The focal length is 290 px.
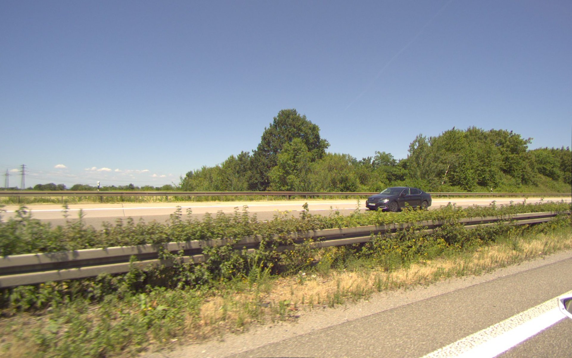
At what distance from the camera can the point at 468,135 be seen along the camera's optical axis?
60.7 meters

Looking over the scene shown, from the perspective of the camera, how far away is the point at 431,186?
45.9m

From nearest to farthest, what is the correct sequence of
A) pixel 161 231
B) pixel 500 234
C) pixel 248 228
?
pixel 161 231, pixel 248 228, pixel 500 234

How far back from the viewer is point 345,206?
739 inches

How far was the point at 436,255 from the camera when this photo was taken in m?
5.99

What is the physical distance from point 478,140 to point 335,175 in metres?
36.8

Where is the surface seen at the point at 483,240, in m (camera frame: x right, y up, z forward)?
(5.01, -1.47, 7.50)

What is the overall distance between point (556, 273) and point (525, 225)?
484 centimetres

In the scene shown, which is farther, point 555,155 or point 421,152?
point 555,155

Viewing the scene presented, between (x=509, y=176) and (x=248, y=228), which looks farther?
(x=509, y=176)

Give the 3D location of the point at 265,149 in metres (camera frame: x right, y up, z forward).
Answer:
(-4.67, 6.36, 60.58)

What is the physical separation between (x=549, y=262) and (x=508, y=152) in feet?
216

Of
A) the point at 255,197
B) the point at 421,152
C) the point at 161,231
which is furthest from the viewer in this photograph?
the point at 421,152

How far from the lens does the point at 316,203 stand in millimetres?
21030

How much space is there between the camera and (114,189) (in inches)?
744

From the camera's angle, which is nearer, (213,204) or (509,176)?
(213,204)

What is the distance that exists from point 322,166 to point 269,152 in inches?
654

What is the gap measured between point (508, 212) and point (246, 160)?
6610 cm

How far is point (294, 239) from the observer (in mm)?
4647

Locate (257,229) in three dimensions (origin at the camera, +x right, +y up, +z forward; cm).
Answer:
(-44, -68, 428)

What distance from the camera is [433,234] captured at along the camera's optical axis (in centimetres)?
637

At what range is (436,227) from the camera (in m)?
6.45

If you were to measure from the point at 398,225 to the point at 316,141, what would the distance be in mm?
56247
